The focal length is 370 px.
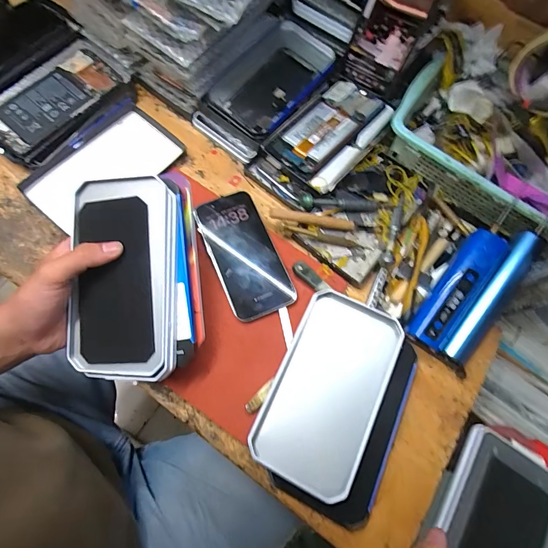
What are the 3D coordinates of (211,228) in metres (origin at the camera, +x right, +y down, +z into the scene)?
(-0.074, -0.053, 0.415)

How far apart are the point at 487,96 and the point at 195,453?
568 millimetres

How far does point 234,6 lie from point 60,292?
31.7 cm

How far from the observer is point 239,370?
1.218 ft

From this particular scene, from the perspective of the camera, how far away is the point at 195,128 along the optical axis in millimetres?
470

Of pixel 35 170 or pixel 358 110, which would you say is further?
pixel 358 110

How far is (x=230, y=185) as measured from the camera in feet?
1.48

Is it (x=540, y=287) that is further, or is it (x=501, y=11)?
(x=501, y=11)

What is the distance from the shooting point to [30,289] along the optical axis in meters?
0.29

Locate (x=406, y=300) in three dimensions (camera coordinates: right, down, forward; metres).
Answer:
(0.142, 0.028, 0.413)

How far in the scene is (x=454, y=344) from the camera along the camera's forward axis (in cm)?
39.0

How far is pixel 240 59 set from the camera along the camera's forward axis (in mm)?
463

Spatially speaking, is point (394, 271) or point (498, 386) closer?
point (394, 271)

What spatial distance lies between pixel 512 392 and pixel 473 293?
207 millimetres

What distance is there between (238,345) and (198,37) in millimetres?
325

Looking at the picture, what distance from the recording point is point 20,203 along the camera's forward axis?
39.5 centimetres

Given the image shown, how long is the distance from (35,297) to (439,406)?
400mm

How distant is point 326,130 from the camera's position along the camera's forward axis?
0.45 metres

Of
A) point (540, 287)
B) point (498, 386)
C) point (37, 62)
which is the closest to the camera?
point (540, 287)

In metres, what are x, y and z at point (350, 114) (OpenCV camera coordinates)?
(0.096, -0.204, 0.468)

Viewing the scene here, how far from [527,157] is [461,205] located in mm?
90

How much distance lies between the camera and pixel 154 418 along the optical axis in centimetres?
97.6

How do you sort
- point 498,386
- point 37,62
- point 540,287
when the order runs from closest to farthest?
point 540,287, point 37,62, point 498,386
